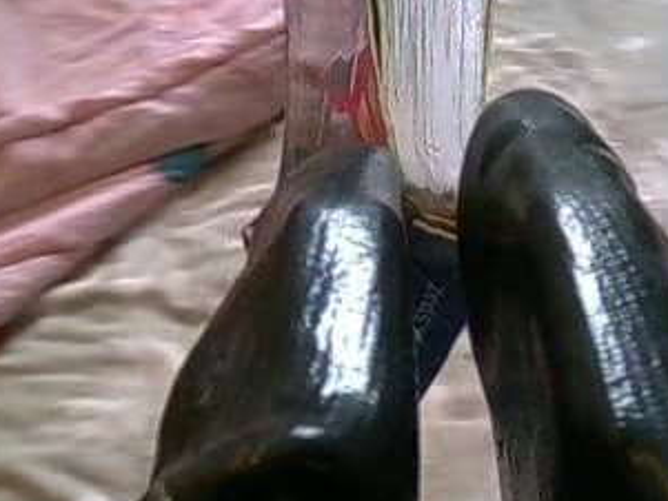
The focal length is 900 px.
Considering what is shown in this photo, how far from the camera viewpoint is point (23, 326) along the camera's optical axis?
0.52m

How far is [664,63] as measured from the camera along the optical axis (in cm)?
61.0

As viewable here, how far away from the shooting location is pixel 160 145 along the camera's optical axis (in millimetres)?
572

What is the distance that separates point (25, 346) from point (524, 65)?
38.0 centimetres

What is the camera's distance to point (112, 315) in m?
0.51

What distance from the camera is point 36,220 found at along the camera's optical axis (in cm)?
54.2

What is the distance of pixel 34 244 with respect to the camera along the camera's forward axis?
530mm

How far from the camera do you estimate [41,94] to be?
62.0 cm

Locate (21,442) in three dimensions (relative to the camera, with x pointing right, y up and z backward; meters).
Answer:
(-0.158, -0.098, -0.461)

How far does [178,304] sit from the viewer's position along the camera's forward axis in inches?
20.24

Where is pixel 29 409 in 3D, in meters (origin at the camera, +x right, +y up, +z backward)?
(-0.158, -0.083, -0.474)

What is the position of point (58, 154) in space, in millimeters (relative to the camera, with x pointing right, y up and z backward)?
(-166, 58, -552)

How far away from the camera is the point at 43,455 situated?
454mm
